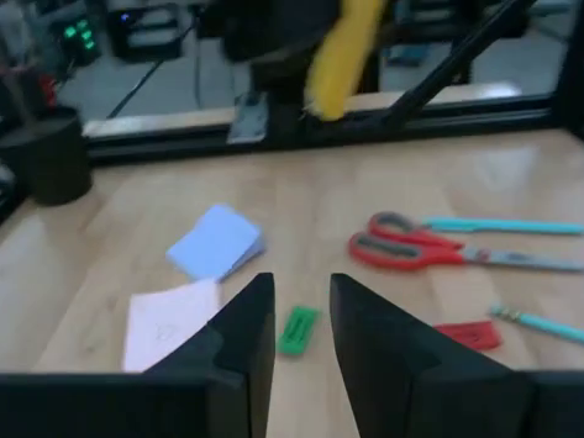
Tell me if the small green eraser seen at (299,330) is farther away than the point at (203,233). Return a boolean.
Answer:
False
